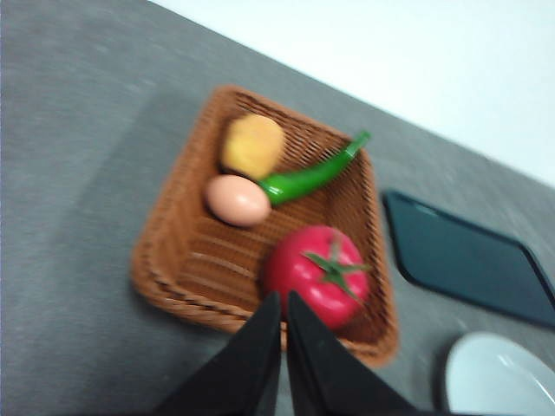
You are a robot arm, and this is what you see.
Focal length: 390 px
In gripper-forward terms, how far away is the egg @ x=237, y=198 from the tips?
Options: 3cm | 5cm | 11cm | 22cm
22cm

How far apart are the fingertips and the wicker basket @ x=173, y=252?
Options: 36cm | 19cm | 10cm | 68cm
19cm

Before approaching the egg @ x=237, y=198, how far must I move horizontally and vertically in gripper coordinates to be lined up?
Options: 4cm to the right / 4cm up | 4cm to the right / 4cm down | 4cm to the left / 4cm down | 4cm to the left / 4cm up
4cm to the left / 4cm down

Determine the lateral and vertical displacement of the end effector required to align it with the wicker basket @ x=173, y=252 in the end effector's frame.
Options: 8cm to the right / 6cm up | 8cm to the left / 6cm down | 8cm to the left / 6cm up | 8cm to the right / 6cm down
8cm to the left / 6cm down

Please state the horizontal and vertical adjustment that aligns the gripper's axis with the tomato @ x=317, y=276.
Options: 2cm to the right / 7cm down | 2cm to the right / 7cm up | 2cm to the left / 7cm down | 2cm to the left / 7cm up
2cm to the right / 7cm down

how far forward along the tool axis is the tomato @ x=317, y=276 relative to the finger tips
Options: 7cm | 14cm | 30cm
14cm

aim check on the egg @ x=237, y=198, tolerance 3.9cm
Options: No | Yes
No

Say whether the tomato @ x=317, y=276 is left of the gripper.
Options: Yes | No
No

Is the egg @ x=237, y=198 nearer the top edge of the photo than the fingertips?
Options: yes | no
yes

